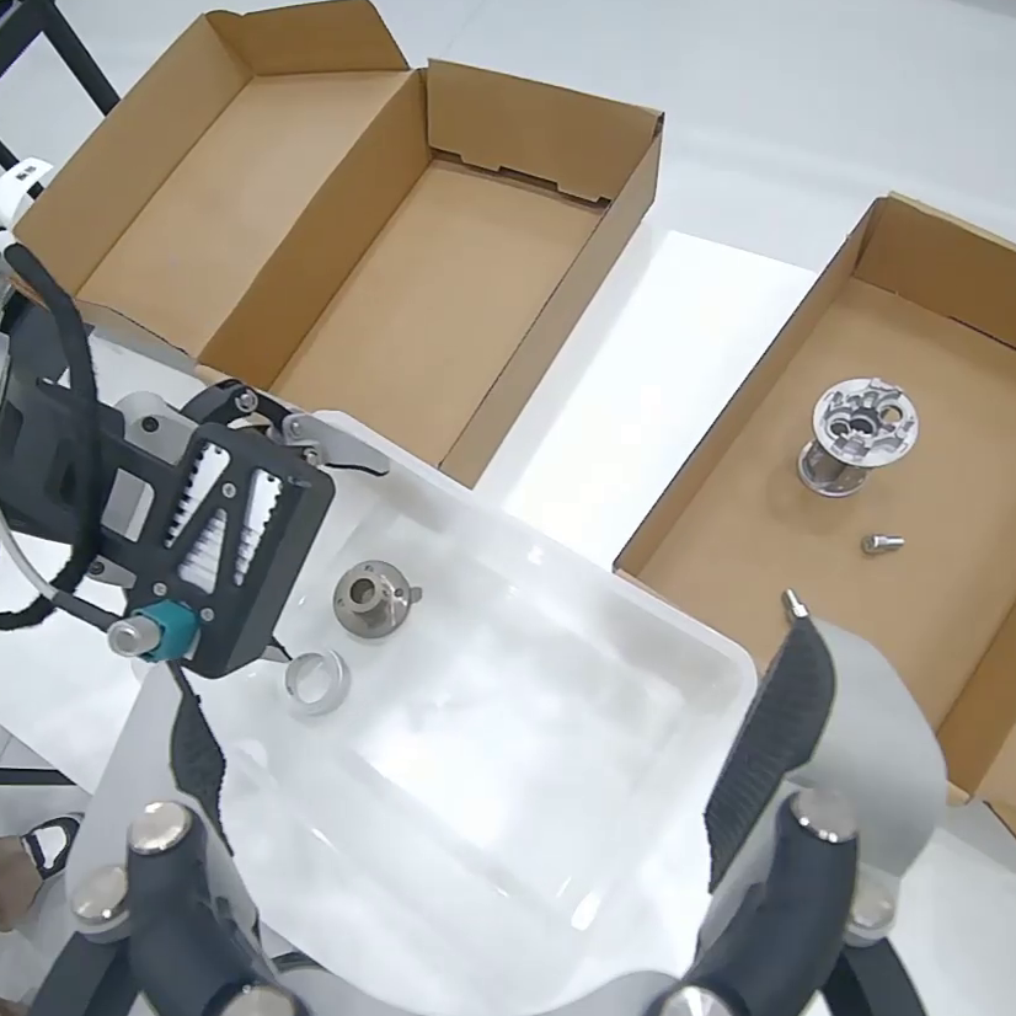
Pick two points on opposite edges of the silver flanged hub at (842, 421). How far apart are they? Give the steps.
Physical span ≈ 5.4 cm
Opposite edges: (823, 394), (876, 468)
Span in the image = √((876 − 823)² + (468 − 394)²) = 91 px
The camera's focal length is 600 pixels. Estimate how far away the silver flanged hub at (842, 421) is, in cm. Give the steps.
Depth = focal length × physical span ÷ span in the image = 600 × 5.4 ÷ 91 = 35.6 cm
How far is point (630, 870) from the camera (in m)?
0.360
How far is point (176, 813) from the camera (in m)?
0.079
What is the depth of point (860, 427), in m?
0.344
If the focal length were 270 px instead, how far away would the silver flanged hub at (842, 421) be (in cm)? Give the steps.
Depth = focal length × physical span ÷ span in the image = 270 × 5.4 ÷ 91 = 16.0 cm
